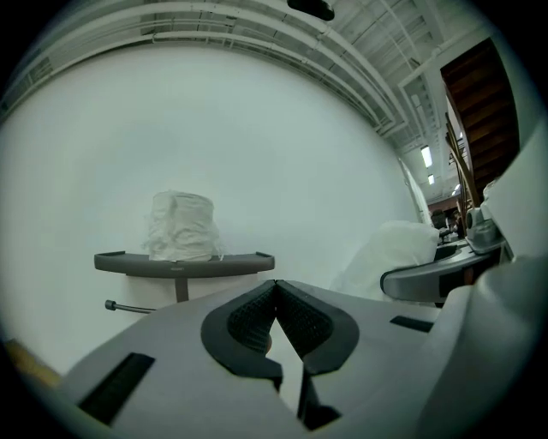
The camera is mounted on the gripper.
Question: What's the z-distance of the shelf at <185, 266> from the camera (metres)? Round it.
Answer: 0.15

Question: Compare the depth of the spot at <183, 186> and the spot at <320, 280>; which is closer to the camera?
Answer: spot at <183, 186>

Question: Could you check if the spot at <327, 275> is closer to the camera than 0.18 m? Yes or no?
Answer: no

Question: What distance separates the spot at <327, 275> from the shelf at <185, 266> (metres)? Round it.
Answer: 0.38

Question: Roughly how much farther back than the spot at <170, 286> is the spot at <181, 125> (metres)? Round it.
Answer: 0.06

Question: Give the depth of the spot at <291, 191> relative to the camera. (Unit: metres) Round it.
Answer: 0.37

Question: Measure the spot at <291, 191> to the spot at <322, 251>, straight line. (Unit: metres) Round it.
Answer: 0.20

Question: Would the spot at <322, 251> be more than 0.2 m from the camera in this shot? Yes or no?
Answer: yes

